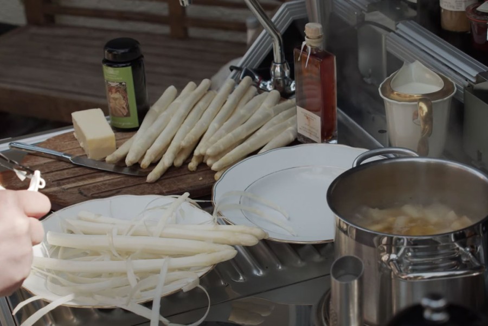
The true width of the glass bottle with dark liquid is 5 cm.
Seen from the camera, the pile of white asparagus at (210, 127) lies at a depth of 140 cm.
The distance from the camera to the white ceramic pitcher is 121 cm.
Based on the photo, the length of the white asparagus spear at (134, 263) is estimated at 21 cm.
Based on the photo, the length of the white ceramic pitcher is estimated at 11 cm.
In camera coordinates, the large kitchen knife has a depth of 138 cm.
